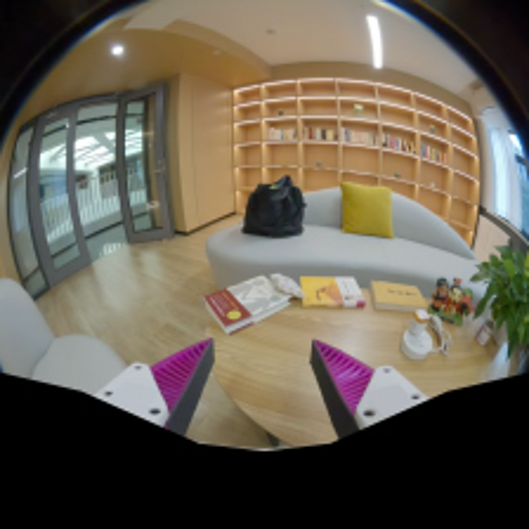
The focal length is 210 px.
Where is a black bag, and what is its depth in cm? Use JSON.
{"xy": [275, 209], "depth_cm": 112.9}
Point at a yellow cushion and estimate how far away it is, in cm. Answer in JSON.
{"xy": [367, 209], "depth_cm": 125.6}
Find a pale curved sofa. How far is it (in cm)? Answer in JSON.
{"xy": [331, 242], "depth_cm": 117.4}
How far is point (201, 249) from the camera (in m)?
2.04
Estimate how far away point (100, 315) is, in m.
1.10
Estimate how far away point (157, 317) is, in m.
1.15
